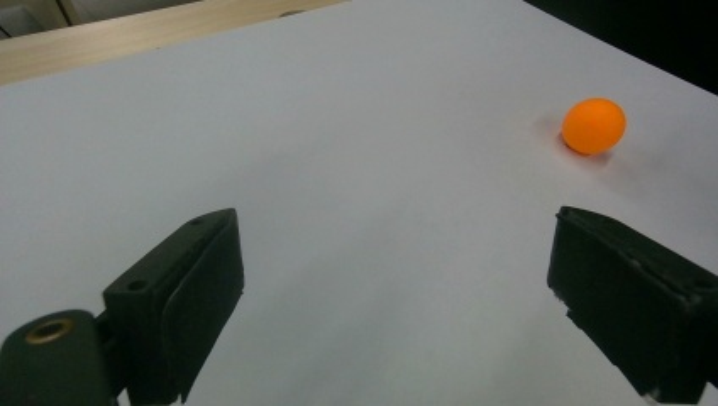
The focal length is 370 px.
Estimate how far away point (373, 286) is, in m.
0.189
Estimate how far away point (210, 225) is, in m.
0.077
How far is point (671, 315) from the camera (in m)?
0.055
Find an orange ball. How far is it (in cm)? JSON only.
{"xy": [595, 122], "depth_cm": 25.4}
